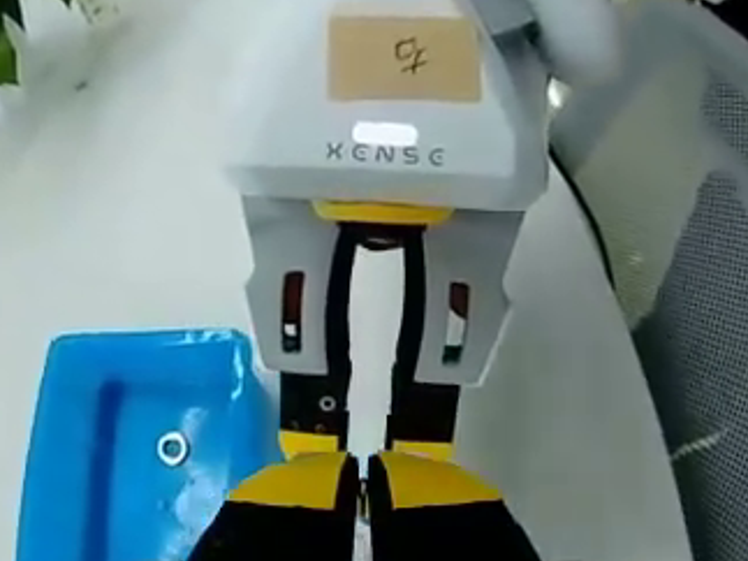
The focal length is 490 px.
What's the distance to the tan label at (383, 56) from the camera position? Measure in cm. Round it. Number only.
8

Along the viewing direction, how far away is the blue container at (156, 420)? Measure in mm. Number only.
253

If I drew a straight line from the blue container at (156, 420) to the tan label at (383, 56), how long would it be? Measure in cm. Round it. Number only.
25

